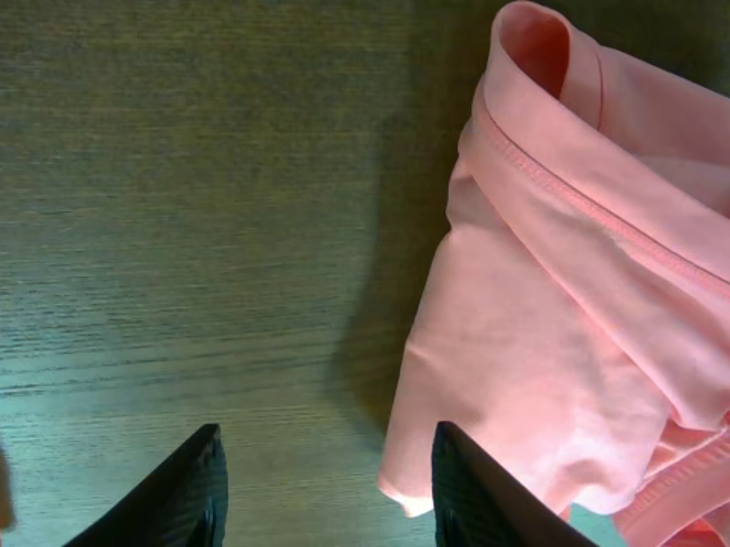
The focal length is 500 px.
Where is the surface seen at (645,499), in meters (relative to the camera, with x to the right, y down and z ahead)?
(0.139, 0.112, 0.252)

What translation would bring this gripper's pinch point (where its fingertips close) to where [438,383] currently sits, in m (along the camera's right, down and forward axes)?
(0.035, 0.009, 0.099)

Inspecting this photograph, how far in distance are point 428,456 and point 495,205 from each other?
102 mm

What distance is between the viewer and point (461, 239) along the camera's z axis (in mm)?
180

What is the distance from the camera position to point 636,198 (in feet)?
0.523

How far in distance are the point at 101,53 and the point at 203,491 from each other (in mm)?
144

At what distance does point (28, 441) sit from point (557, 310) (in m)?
0.229

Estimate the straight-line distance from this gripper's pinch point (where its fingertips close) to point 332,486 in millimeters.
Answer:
177

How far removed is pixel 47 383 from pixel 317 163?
0.147 m

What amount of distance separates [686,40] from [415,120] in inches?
4.17

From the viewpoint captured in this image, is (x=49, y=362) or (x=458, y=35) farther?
(x=49, y=362)

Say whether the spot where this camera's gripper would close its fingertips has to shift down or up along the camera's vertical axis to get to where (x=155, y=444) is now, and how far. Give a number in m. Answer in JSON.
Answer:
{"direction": "down", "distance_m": 0.046}

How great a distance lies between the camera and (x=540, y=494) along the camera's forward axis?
20.1cm

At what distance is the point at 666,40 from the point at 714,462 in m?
0.186

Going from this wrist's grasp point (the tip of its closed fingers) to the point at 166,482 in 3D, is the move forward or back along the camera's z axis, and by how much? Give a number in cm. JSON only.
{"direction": "back", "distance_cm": 2.7}

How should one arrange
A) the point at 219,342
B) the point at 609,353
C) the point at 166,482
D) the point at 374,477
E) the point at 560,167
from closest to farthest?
the point at 166,482 → the point at 560,167 → the point at 609,353 → the point at 219,342 → the point at 374,477

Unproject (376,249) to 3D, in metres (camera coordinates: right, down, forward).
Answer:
(0.004, -0.010, 0.202)

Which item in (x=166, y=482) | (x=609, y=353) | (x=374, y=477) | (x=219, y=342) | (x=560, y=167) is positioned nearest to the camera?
(x=166, y=482)

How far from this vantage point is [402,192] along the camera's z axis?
0.194m

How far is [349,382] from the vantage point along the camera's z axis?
0.228 meters

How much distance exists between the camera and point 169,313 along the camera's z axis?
0.645 feet

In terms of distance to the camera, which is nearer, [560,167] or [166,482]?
[166,482]

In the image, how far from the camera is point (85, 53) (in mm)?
154

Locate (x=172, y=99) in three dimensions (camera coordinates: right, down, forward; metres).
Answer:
(-0.066, -0.060, 0.164)

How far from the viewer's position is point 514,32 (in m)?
0.164

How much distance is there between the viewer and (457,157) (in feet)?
0.592
